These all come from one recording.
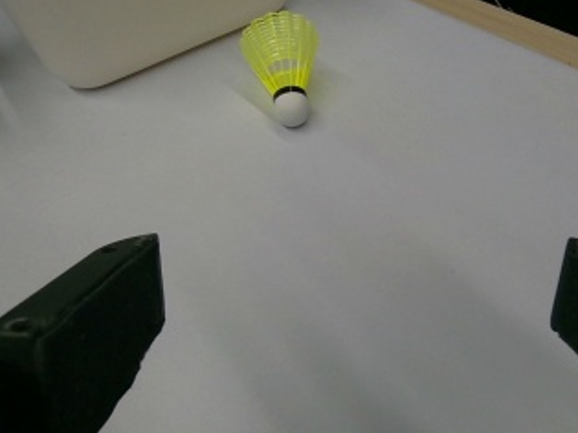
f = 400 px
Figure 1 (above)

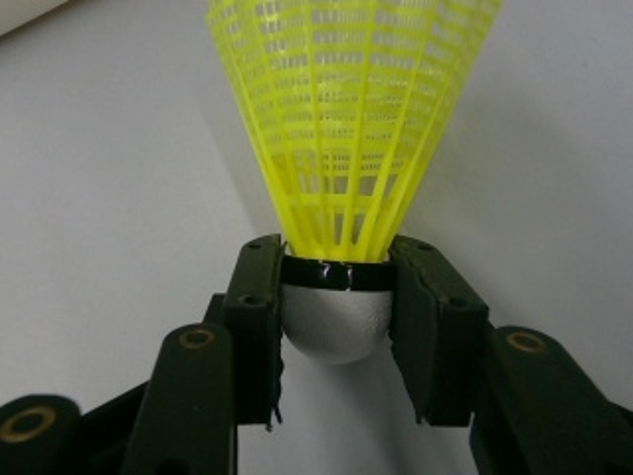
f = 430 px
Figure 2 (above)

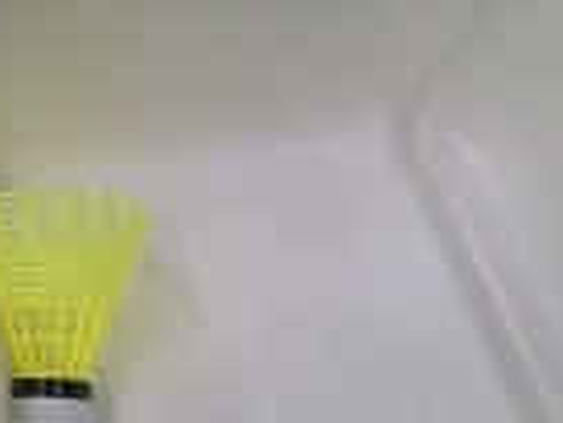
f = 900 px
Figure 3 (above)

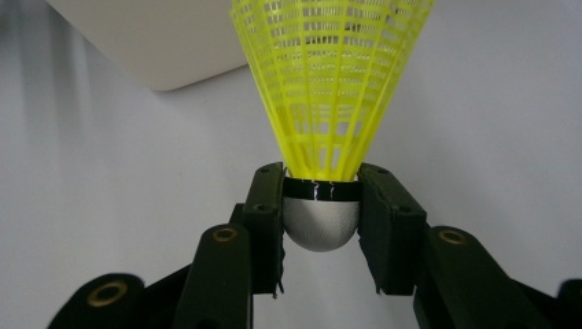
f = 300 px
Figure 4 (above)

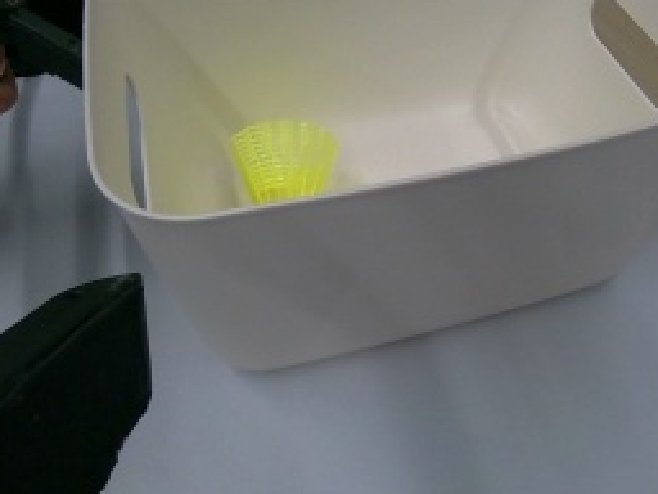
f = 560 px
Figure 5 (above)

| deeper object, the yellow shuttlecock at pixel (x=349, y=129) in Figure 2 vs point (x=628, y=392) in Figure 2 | point (x=628, y=392) in Figure 2 |
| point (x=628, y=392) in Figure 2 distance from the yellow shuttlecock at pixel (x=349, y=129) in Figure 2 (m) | 0.092 |
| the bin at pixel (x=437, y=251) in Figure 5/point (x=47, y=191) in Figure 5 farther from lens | point (x=47, y=191) in Figure 5 |
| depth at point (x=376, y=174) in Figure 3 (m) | 0.367 |
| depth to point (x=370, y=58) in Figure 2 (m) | 0.066 |
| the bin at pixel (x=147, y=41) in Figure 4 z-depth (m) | 0.179 |
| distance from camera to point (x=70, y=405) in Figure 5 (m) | 0.070 |
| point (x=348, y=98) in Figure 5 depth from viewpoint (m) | 0.377 |
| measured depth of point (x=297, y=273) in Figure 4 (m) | 0.179 |
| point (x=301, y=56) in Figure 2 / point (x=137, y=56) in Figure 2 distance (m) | 0.114 |
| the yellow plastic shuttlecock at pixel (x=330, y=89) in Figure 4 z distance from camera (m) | 0.069 |
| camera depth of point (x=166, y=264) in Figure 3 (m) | 0.330 |
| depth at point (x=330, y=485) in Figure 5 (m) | 0.265 |
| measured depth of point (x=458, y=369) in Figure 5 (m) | 0.294 |
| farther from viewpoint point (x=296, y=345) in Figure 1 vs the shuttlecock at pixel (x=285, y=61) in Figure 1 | shuttlecock at pixel (x=285, y=61) in Figure 1 |
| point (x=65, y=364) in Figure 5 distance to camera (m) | 0.068 |
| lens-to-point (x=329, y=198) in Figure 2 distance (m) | 0.073 |
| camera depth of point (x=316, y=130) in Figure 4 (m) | 0.074 |
